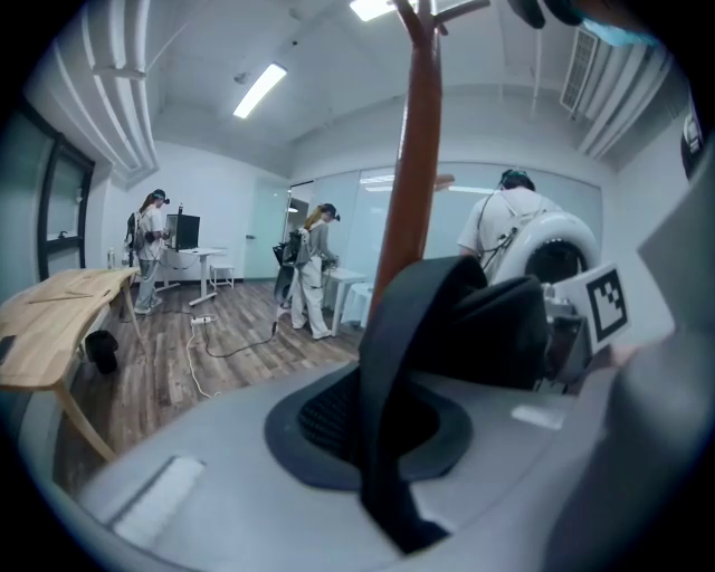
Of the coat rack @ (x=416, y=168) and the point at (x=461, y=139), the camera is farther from the point at (x=461, y=139).
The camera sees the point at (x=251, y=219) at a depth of 11 feet.
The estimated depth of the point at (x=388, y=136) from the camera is 7 feet.
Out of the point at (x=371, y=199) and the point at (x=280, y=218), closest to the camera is the point at (x=371, y=199).
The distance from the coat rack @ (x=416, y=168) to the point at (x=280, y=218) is 14 feet.
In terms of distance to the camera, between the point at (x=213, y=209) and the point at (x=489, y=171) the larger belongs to the point at (x=213, y=209).
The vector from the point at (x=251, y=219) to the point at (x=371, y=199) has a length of 9 feet.
